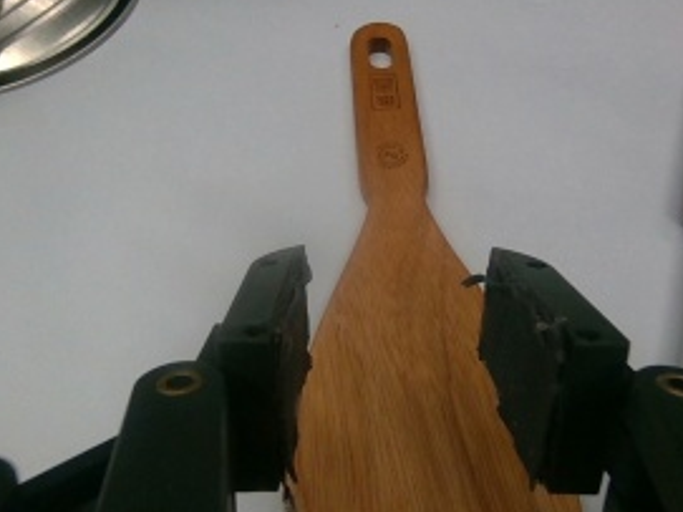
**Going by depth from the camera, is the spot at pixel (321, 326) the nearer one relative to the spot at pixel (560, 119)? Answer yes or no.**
Yes.

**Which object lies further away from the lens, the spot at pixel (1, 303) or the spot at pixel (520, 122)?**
Given the spot at pixel (1, 303) and the spot at pixel (520, 122), the farther one from the lens is the spot at pixel (520, 122).

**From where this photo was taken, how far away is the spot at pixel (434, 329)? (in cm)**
The z-distance from the camera to the spot at pixel (434, 329) is 16.6 centimeters.

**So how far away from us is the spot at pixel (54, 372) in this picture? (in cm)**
The distance from the camera to the spot at pixel (54, 372) is 17.0 centimeters.

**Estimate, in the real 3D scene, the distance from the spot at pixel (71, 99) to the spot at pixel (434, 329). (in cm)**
From the spot at pixel (71, 99) to the spot at pixel (434, 329) it is 18.1 centimeters.

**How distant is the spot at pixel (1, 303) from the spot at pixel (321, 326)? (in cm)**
A string stretched from the spot at pixel (321, 326) to the spot at pixel (1, 303) would measure 11.0 centimeters.

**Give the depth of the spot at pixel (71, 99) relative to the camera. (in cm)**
The spot at pixel (71, 99) is at a depth of 23.3 centimeters.

